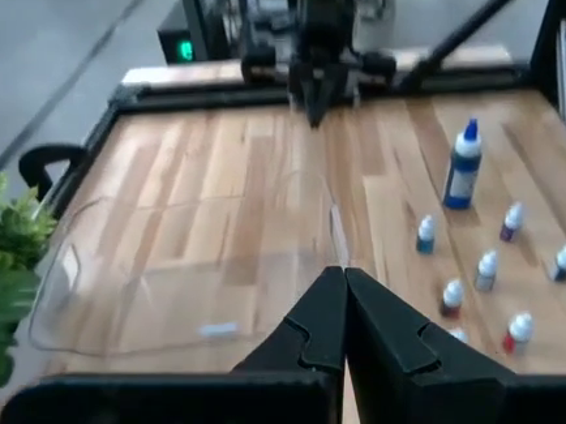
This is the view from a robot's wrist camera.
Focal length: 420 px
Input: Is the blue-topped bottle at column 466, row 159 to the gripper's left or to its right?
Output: right
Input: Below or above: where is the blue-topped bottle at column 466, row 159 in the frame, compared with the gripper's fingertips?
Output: above
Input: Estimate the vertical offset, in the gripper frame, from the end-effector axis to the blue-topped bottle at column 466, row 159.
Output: down: 4.6 cm
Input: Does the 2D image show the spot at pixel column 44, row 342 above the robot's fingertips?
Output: no
